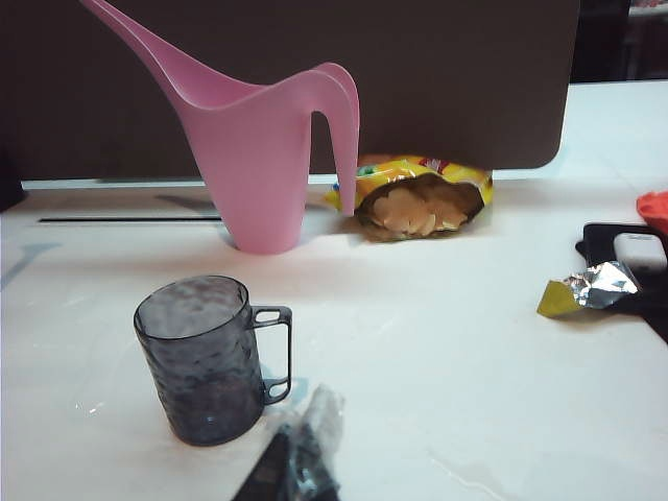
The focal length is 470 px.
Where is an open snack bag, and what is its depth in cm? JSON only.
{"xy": [418, 204], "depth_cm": 61.5}
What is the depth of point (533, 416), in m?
0.341
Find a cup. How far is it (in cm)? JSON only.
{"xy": [204, 358], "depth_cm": 30.6}
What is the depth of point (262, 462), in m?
0.323
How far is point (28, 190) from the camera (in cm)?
88.7
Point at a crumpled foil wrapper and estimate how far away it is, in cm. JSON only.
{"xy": [591, 290], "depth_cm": 42.5}
